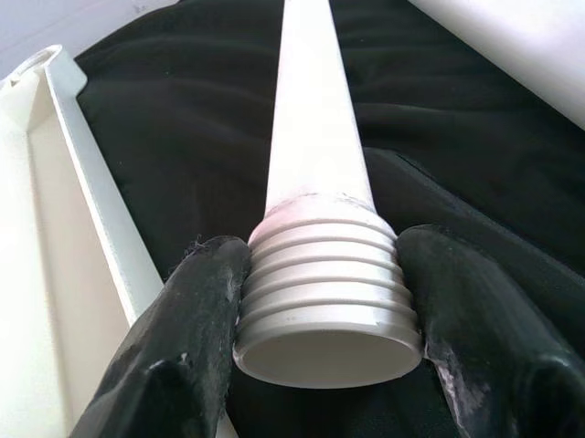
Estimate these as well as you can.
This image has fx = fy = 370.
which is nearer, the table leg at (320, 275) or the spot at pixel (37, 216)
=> table leg at (320, 275)
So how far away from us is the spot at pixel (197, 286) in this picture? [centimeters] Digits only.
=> 6.9
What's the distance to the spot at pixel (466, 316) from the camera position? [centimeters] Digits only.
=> 6.3
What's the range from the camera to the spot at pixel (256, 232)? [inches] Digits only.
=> 4.2
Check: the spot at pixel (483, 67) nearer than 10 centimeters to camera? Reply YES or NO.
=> NO
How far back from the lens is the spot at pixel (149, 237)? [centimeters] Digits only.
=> 17.6
